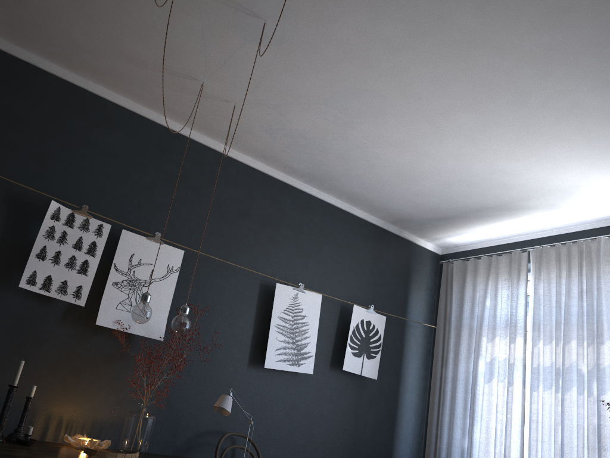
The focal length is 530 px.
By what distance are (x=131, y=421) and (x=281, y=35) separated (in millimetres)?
2392

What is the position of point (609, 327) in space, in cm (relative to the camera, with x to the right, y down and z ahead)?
(221, 65, 384)

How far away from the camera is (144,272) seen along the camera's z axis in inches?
140

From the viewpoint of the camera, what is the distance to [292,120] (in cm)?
366

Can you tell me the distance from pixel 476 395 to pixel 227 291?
92.0 inches

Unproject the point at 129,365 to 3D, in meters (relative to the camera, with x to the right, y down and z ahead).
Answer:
(-1.16, 0.84, 3.50)

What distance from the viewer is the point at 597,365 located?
3.77 metres

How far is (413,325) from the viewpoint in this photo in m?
5.17

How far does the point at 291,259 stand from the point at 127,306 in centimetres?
145

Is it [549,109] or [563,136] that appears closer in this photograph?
[549,109]

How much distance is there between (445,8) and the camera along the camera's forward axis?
248 centimetres

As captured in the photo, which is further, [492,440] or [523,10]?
[492,440]

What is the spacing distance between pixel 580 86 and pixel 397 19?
108cm

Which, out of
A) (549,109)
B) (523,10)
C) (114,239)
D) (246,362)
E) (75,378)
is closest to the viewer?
(523,10)

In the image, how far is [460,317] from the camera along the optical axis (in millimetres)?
4926

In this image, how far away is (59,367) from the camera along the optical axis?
3.24 metres

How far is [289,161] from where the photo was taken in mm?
4247

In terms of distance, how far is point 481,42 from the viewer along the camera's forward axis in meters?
2.65

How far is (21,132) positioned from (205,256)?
146 centimetres

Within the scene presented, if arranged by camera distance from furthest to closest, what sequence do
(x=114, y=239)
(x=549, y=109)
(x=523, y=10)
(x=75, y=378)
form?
1. (x=114, y=239)
2. (x=75, y=378)
3. (x=549, y=109)
4. (x=523, y=10)

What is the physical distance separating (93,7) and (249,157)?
1.69 meters

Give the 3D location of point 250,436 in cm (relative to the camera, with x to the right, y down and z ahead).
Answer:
(-41, 148, 393)
